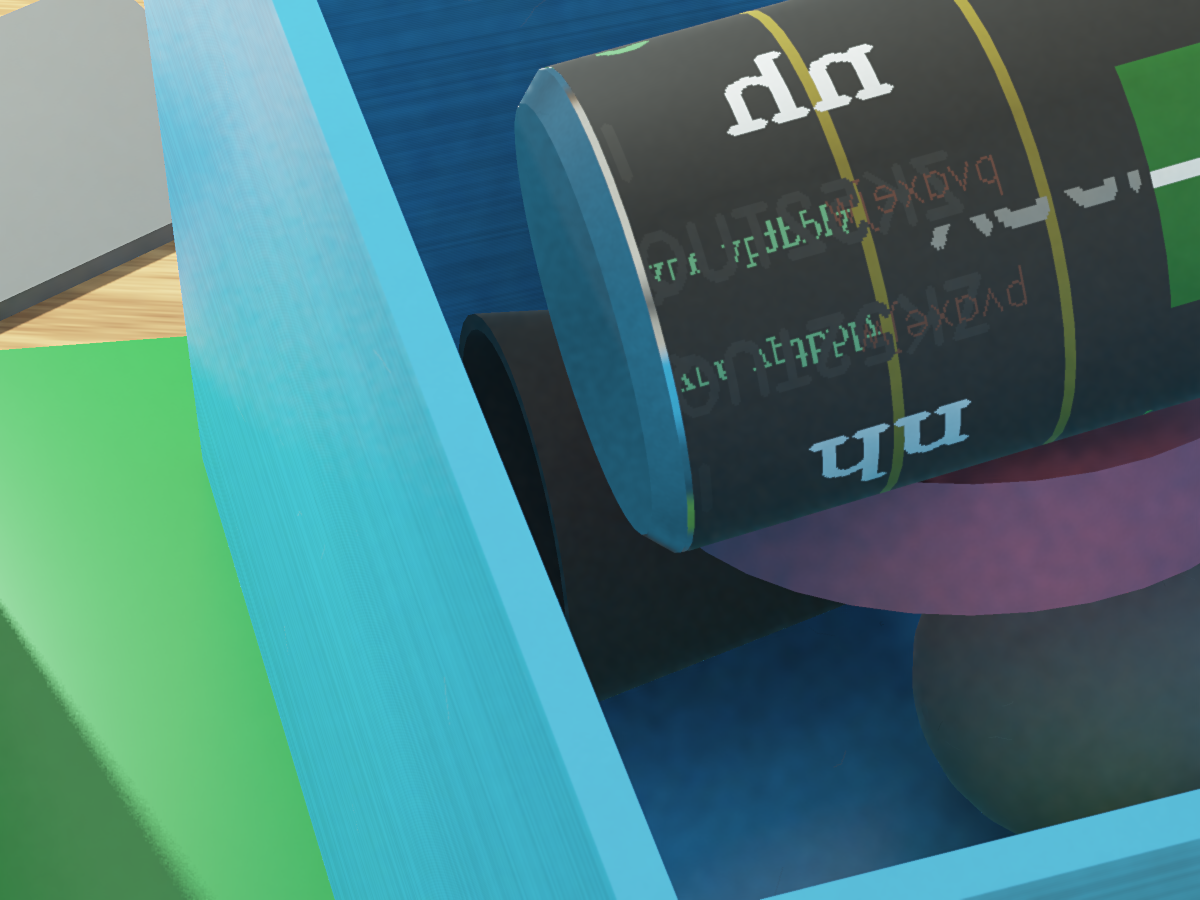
Depth of the spot at pixel (788, 646) minus depth of the spot at pixel (1191, 499) (cm)?

around 12.5 cm

How far does the camera sit from the ball seen at (1065, 704) (cm)?

around 50.9 cm

How much distance lies between the ball seen at (1065, 704) and the spot at pixel (892, 701), point to point (cm)?

around 7.3 cm

The spot at pixel (1124, 458) vs the spot at pixel (892, 701), which is nearer the lens?

the spot at pixel (1124, 458)

Estimate how far from the lens the spot at pixel (1126, 563) is. (Unit: cm)

around 46.3 cm

Is the spot at pixel (1117, 518) less than 26 cm out from the lens? (yes/no)

no

Along the viewing direction, how far away is the spot at pixel (758, 31) (cm)?

around 41.8 cm

Can you measure the spot at pixel (1126, 563) to the spot at pixel (1191, 499) (cm)?

around 1.5 cm

